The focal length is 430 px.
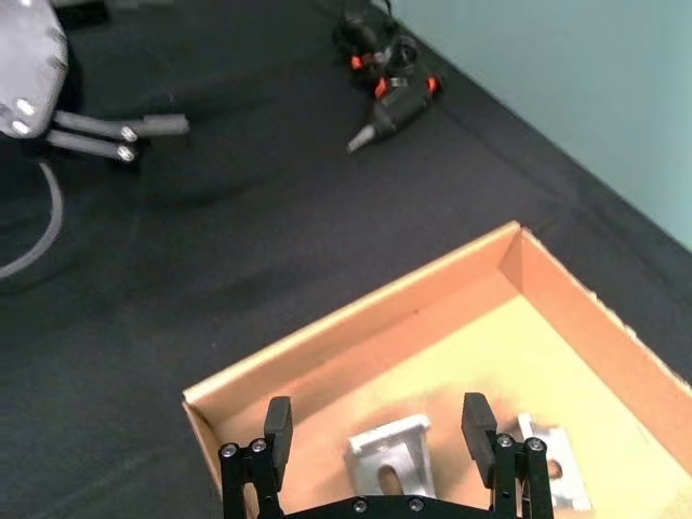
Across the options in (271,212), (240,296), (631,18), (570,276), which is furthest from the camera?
(631,18)

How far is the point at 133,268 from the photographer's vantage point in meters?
0.26

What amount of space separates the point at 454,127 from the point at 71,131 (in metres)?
0.27

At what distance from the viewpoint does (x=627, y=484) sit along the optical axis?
208mm

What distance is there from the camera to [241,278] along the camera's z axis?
0.861 ft

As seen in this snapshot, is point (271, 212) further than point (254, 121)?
No

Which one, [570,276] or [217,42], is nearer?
[570,276]

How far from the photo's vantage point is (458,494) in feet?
0.66

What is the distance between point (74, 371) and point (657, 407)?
30.3 centimetres

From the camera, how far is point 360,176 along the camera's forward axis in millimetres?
315

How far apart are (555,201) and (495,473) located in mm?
236

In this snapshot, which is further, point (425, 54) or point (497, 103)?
point (425, 54)

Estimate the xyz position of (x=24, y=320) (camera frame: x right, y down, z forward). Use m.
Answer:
(-0.182, 0.034, 0.240)

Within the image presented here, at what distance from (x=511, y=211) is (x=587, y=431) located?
5.90 inches

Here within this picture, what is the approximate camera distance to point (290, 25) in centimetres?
42.7

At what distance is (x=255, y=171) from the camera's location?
1.028ft

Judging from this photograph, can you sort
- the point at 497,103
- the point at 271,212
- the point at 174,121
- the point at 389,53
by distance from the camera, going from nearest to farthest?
1. the point at 174,121
2. the point at 271,212
3. the point at 389,53
4. the point at 497,103

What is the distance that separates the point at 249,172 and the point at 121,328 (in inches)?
5.43

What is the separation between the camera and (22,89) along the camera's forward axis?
0.18m

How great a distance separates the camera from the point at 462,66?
0.76m

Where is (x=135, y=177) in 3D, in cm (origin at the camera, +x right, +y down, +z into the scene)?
(-15.0, -5.9, 30.4)

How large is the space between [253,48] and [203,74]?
0.194 feet

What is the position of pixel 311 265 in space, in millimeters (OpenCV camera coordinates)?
(-21, 3, 271)
